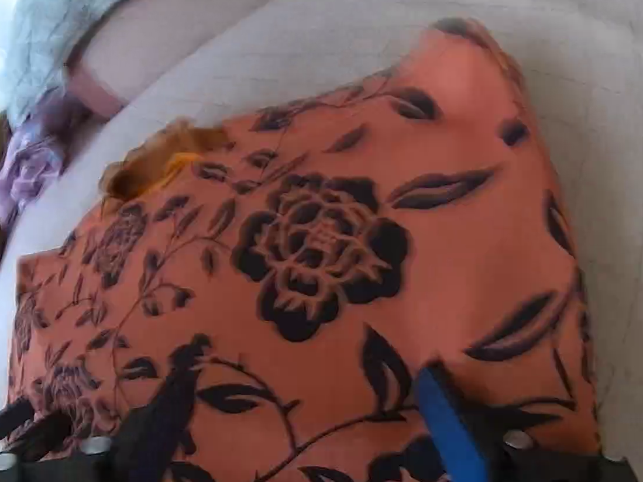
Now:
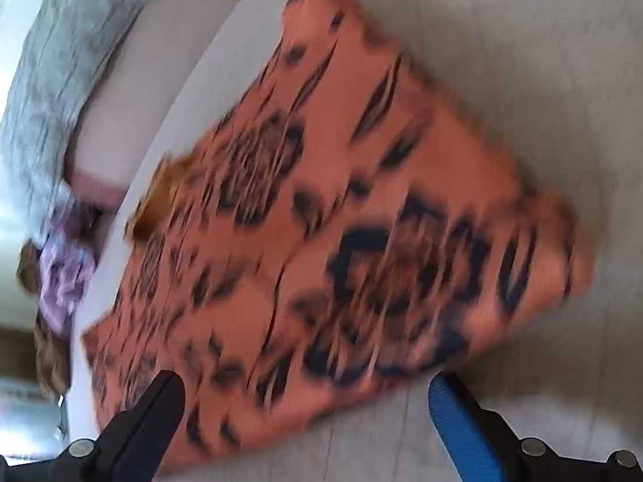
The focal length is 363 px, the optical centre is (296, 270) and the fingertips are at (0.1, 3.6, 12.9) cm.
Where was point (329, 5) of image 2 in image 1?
[500, 87]
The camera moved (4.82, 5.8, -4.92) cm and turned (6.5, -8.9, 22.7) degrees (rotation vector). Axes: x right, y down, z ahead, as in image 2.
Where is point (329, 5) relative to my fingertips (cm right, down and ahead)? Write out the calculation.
Match in image 1: (500, 87)
Lens distortion: too large to triangulate
Depth ≈ 16.7 cm
Right of the camera ≈ 1.9 cm
Down from the camera ≈ -15.2 cm
From the fingertips = (right, down, depth) - fingertips = (1.9, -15.2, 16.7) - (0.1, 3.6, 12.9) = (1.8, -18.8, 3.8) cm
Between the fingers? no
